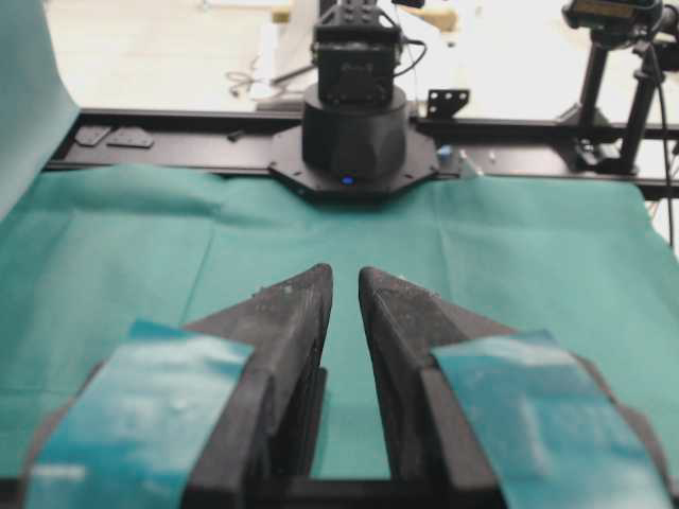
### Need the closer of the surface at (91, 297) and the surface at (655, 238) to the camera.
The surface at (91, 297).

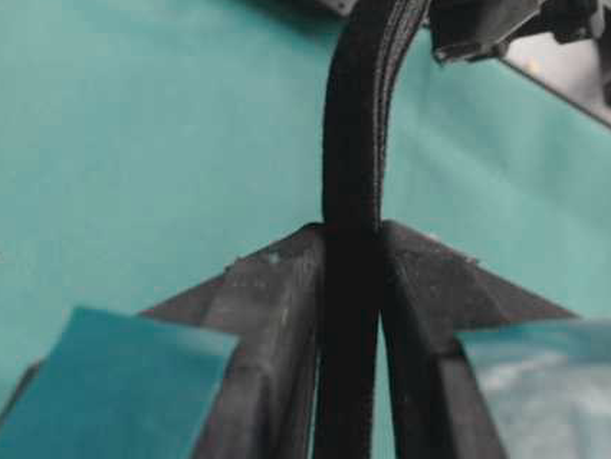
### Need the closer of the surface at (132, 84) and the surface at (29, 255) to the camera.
The surface at (29, 255).

